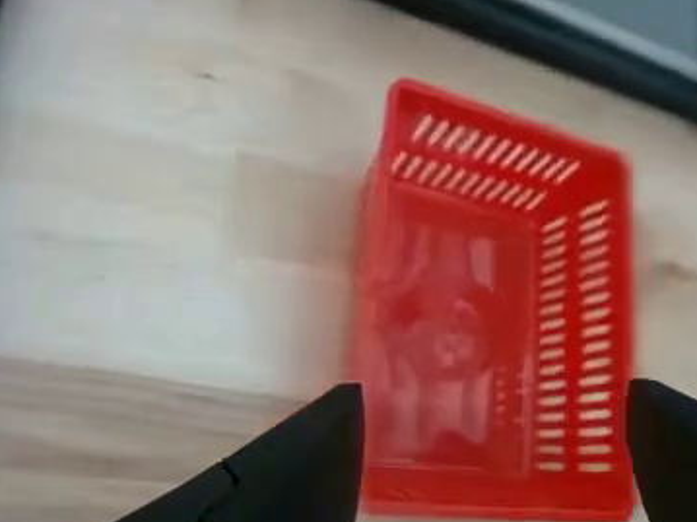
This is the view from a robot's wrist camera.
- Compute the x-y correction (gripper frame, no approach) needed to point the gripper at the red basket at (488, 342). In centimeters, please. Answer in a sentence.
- It's 1.3 cm to the right and 6.1 cm down.
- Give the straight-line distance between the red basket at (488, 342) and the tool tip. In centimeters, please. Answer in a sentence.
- I'd put it at 17.9 cm.
